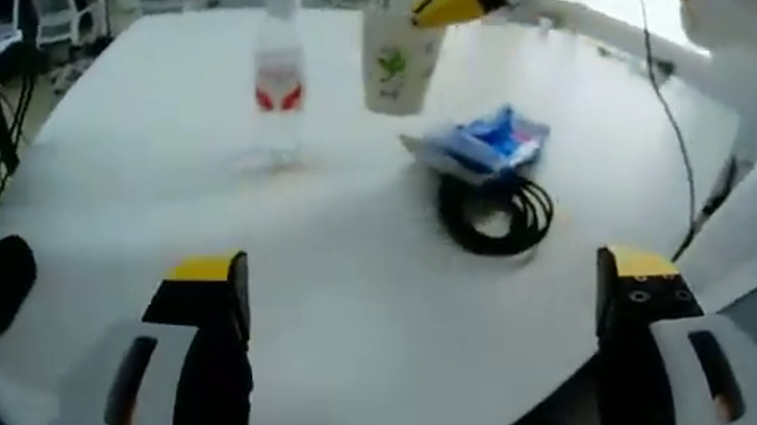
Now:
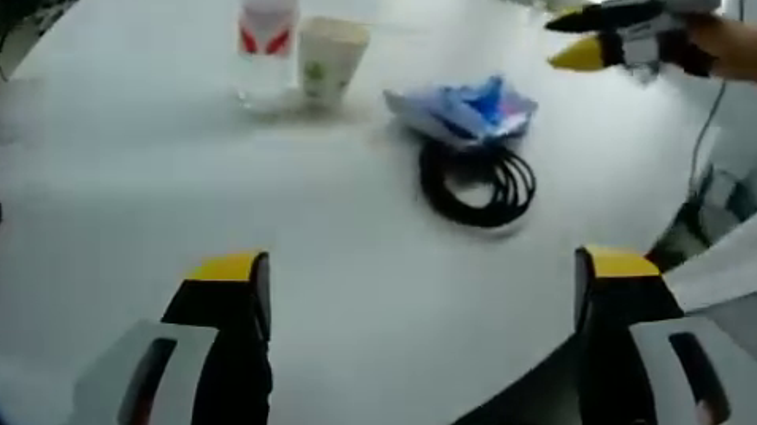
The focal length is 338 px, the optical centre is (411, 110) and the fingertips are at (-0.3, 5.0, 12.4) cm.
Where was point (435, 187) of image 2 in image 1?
[455, 223]
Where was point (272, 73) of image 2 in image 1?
[288, 128]
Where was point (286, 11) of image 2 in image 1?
[297, 68]
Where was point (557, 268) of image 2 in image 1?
[579, 287]
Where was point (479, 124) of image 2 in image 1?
[493, 157]
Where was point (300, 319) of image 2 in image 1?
[313, 358]
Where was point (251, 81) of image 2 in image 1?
[269, 137]
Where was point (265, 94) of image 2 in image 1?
[283, 148]
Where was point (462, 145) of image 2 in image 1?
[479, 179]
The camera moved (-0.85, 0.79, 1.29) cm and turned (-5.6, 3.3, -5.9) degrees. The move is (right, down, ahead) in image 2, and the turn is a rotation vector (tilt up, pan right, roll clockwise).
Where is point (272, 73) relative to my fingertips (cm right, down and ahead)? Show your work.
Same point in image 1: (288, 128)
Lens distortion: small
Corrected for the turn = (288, 128) rotated by (5.6, -3.3, 5.9) degrees = (266, 81)
Shift in y = 81 - 73 = 8 px, too small to triangulate
Depth by eye ≈ 29.6 cm
Right of the camera ≈ -13.0 cm
Down from the camera ≈ -3.5 cm
Offset = (right, down, depth) - fingertips = (-13.0, -3.5, 29.6) - (-0.3, 5.0, 12.4) = (-12.7, -8.5, 17.2) cm
Would closing now pinch that exact spot? no
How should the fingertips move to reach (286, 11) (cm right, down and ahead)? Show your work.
Same point in image 1: (297, 68)
Lens distortion: small
Corrected for the turn = (297, 68) rotated by (5.6, -3.3, 5.9) degrees = (279, 20)
Shift in y = 20 - 11 = 9 px, too small to triangulate
Depth by eye ≈ 26.9 cm
Right of the camera ≈ -10.8 cm
Down from the camera ≈ -8.6 cm
Offset = (right, down, depth) - fingertips = (-10.8, -8.6, 26.9) - (-0.3, 5.0, 12.4) = (-10.5, -13.6, 14.5) cm
Would closing now pinch that exact spot? no
